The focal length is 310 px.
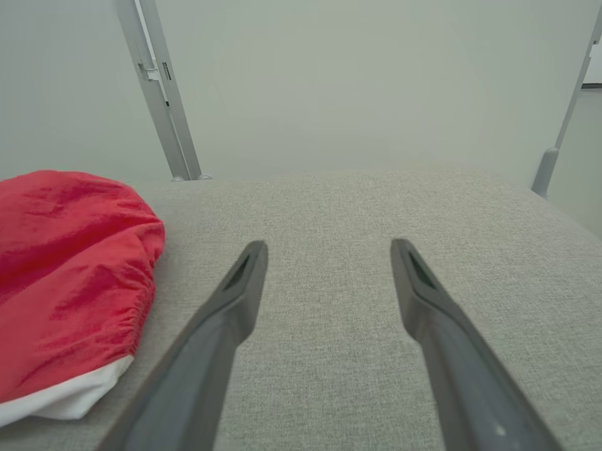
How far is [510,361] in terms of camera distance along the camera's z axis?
0.624 feet

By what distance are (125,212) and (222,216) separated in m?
0.108

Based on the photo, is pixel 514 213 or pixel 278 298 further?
pixel 514 213

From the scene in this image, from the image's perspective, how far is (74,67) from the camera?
0.667 metres

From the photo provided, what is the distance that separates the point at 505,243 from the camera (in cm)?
28.5

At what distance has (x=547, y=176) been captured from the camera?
0.842 meters

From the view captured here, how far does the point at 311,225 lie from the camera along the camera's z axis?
326mm

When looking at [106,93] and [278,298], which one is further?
[106,93]

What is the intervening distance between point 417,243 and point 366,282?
7.5cm

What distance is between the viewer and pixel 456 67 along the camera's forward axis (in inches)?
27.17

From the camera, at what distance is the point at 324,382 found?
0.190 m

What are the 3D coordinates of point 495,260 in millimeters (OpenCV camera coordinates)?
(173, 32, 266)

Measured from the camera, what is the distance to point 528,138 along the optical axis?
2.595ft

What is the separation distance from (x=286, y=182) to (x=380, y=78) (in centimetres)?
43.5

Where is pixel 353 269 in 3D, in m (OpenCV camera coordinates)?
(0.046, 0.039, 0.266)

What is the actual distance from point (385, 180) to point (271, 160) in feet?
1.418

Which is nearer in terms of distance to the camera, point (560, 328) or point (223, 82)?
point (560, 328)

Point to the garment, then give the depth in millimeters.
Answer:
[29, 282], 228 millimeters
